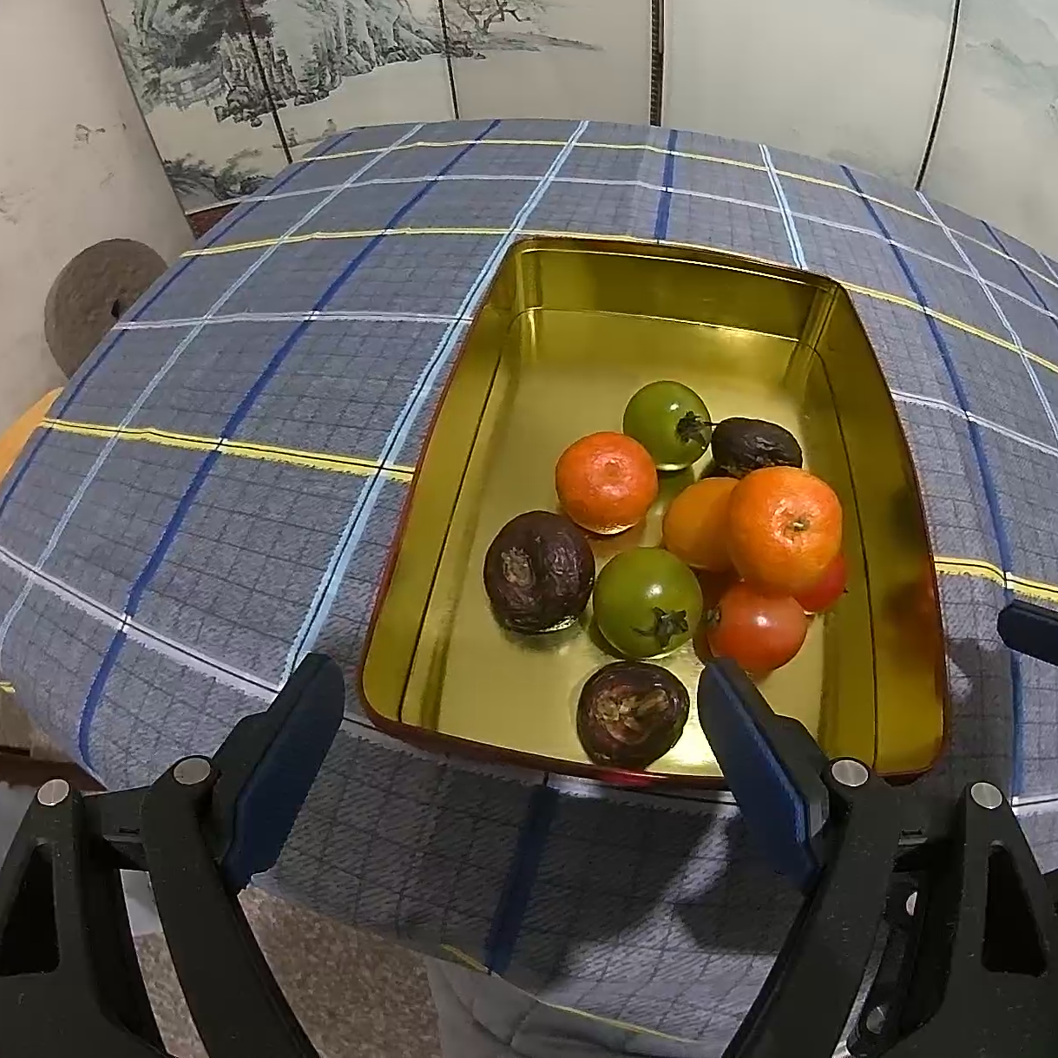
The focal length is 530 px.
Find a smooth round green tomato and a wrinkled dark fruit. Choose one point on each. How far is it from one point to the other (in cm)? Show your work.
Smooth round green tomato: at (648, 601), depth ≈ 15.7 cm
Wrinkled dark fruit: at (538, 566), depth ≈ 17.3 cm
Difference across the image ≈ 3.4 cm
Depth difference = 17.3 − 15.7 = 1.6 cm
Straight-line distance = √(difference across the image² + depth difference²) = √(3.4² + 1.6²) = 3.8 cm
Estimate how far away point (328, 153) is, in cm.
51.0
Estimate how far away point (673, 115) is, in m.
0.688
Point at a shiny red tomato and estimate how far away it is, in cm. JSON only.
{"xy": [759, 633], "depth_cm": 15.5}
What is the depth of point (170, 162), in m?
1.097
